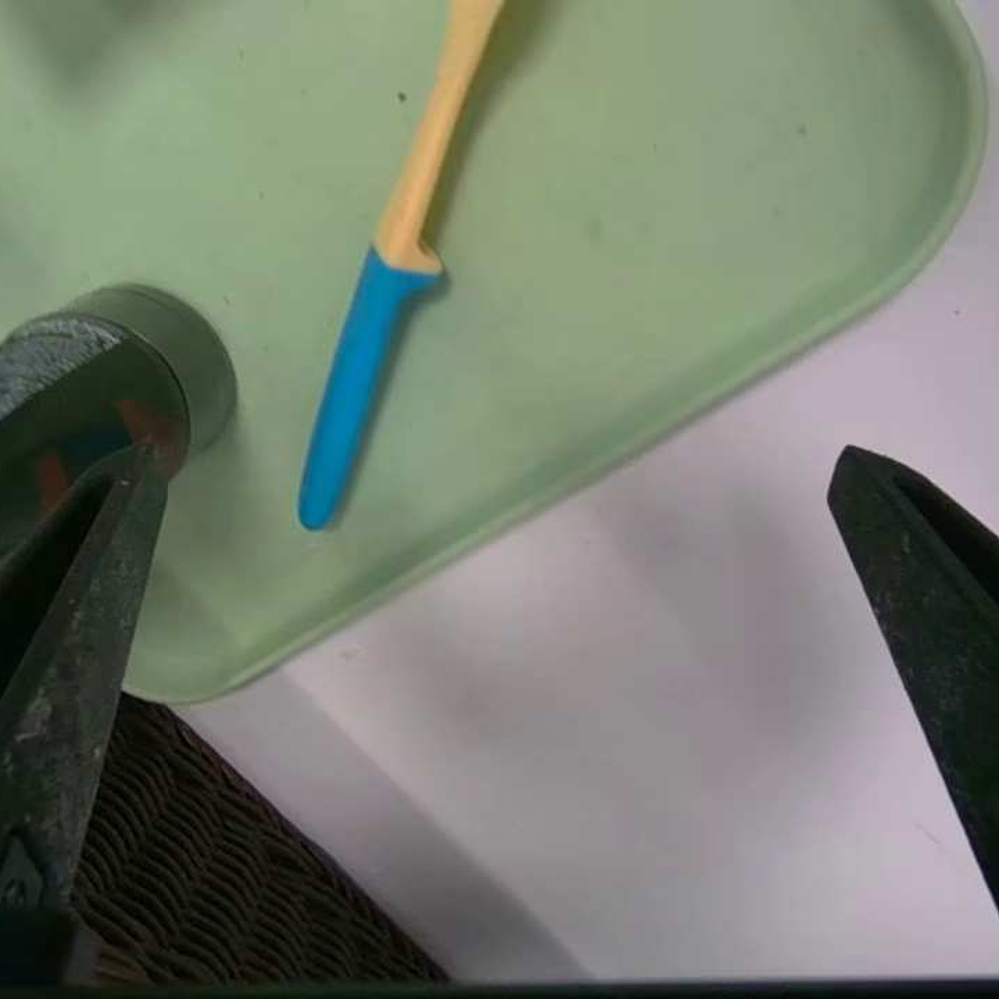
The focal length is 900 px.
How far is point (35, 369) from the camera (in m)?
0.176
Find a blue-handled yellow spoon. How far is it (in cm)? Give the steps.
Pixel: (400, 268)
Opposite edges: (369, 252), (439, 275)
Size in the image = √((439 - 369)² + (275 - 252)²) = 74 px
Physical size ≈ 1.6 cm
Depth = focal length × physical size / size in the image = 900 × 1.6 / 74 = 19.5 cm
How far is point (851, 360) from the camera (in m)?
0.189
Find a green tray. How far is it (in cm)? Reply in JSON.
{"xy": [720, 150], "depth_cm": 17.4}
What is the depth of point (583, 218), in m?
0.186
